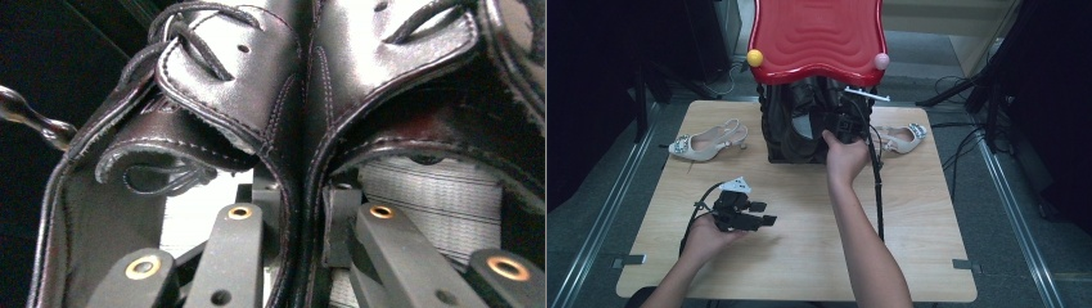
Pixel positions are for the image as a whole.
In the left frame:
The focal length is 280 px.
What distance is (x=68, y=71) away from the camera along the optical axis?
0.996m

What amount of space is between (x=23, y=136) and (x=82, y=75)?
11.92 inches

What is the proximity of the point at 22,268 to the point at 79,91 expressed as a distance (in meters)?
0.627

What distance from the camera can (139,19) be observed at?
1175mm

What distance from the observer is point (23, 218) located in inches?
35.43

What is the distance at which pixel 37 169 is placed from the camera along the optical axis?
91.7 centimetres

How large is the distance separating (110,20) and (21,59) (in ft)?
1.172

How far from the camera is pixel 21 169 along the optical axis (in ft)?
2.880

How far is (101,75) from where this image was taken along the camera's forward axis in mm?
1102

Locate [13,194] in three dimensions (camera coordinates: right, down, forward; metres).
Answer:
(-0.811, 0.128, 0.871)

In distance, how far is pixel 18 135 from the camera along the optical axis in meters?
0.864

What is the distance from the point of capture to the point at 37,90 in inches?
36.15

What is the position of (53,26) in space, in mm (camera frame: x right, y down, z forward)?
(-741, -433, 941)
